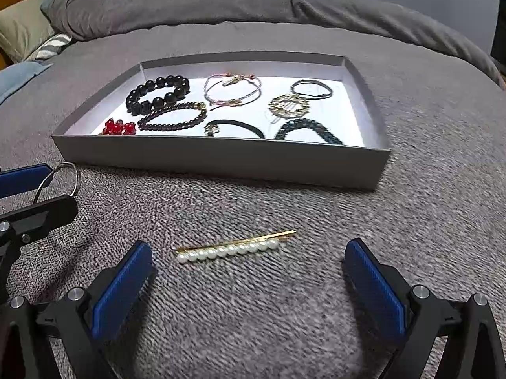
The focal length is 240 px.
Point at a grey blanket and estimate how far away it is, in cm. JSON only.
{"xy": [86, 13], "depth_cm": 69.5}
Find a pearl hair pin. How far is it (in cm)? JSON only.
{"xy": [269, 242], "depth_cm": 12.9}
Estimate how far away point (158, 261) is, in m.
0.127
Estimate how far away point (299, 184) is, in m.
0.162
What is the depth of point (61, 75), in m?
0.448
